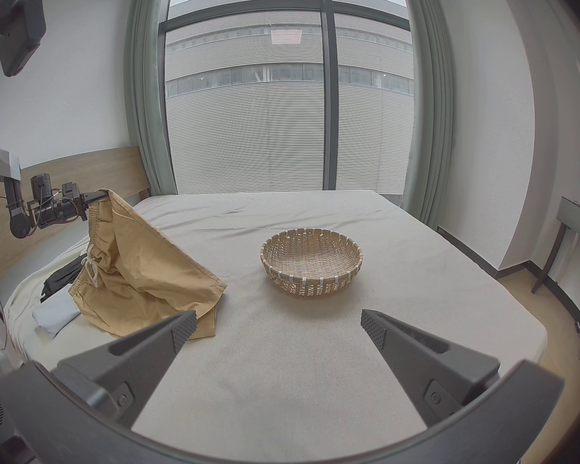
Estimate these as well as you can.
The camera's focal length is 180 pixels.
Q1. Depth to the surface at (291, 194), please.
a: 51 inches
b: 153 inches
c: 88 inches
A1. a

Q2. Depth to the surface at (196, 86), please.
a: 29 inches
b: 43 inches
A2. b

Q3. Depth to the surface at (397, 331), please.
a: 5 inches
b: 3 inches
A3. b

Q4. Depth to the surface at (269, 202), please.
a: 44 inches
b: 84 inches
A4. a

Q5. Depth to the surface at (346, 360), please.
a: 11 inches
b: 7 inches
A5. a

